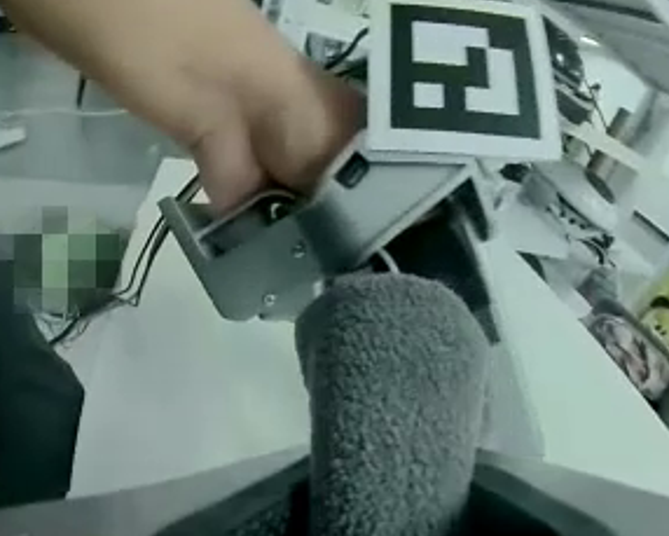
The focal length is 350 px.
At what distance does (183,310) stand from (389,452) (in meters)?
0.288

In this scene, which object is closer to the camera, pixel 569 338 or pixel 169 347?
pixel 169 347

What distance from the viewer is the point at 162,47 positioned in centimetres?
12.0

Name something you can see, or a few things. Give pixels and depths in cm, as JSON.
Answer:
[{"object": "dark grey fleecy cloth", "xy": [382, 431], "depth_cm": 6.7}]

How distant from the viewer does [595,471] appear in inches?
10.42

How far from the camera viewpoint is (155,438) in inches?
8.55

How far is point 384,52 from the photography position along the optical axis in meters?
0.105

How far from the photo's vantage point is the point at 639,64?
113.4cm

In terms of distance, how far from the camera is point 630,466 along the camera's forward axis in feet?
0.890

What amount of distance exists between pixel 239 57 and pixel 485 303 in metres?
0.128

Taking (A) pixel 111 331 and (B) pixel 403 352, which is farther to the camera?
(A) pixel 111 331

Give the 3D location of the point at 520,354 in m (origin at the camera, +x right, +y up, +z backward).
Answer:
(0.222, -0.106, -0.383)

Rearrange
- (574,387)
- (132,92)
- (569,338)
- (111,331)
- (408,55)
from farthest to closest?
(569,338)
(574,387)
(111,331)
(132,92)
(408,55)

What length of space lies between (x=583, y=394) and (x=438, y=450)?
1.346 ft

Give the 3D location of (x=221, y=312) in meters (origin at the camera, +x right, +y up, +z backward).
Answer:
(-0.046, -0.018, -0.142)

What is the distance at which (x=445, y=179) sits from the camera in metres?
0.106

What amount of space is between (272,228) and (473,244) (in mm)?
71

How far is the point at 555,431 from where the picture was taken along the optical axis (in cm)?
29.9
